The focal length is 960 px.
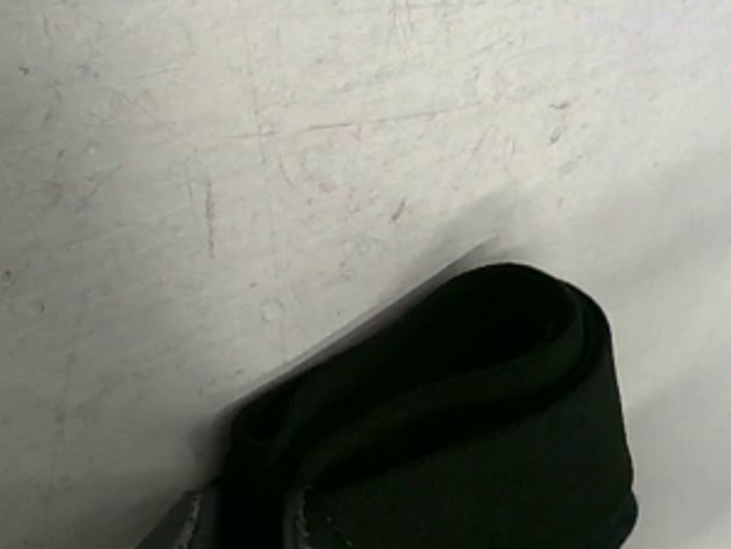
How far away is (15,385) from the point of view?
115 mm

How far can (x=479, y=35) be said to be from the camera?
0.479 ft

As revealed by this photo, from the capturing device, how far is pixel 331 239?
5.62 inches

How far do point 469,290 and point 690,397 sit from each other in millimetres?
130

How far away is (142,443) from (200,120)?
1.86 inches

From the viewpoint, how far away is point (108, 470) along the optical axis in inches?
5.17

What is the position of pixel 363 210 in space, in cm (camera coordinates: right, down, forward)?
(-0.1, -0.9, 14.5)

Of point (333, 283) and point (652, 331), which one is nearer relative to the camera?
point (333, 283)

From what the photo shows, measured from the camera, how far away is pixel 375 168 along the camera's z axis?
14.3 cm

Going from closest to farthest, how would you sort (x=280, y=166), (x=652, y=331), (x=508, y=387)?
(x=280, y=166), (x=508, y=387), (x=652, y=331)

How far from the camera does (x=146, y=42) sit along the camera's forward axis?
0.356 feet

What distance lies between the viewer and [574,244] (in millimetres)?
191

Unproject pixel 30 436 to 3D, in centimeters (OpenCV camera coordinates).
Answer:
(-4.3, 2.1, 12.0)

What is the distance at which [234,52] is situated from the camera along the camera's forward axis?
11.7cm

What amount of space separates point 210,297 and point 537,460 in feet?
0.216

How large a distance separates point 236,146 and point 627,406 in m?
0.155

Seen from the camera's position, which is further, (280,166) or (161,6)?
(280,166)

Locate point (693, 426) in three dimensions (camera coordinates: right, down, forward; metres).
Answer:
(0.095, 0.045, 0.283)

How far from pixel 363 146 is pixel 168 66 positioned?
0.118ft

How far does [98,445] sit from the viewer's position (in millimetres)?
128

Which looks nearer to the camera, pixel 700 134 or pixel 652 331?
pixel 700 134

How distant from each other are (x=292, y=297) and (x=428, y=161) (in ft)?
0.098

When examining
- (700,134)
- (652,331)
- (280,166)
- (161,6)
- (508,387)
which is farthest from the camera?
(652,331)
